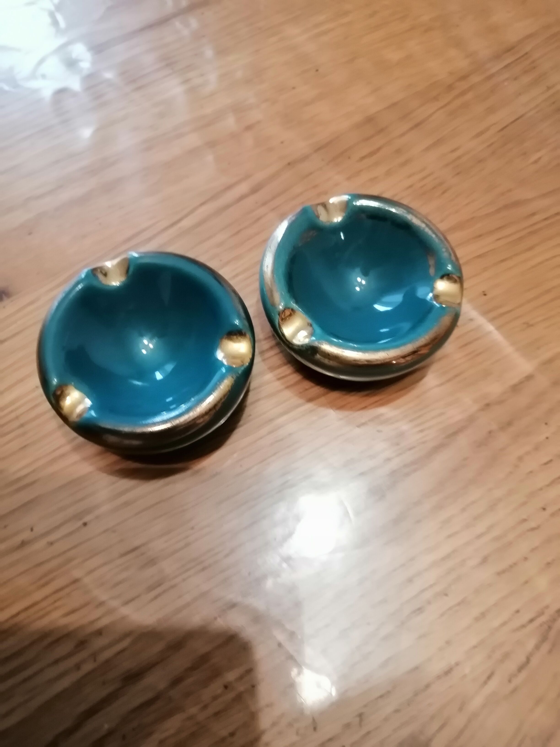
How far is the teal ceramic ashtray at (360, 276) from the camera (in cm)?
25.6
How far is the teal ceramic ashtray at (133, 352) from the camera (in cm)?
24.0
